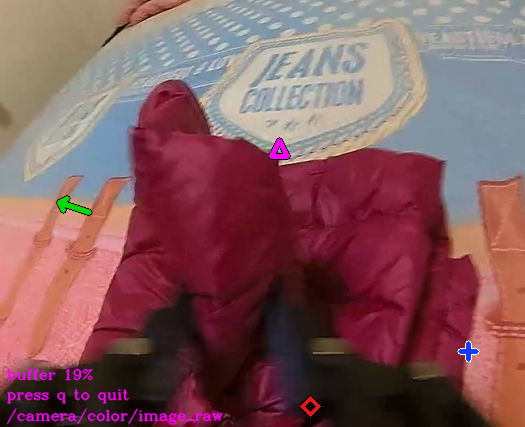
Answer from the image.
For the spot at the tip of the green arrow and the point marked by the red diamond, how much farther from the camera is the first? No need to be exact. 0.41 m
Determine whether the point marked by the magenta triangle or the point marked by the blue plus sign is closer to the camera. The point marked by the blue plus sign
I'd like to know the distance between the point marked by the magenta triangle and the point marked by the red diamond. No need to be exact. 0.33 m
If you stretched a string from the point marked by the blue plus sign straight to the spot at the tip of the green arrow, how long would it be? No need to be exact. 0.57 m
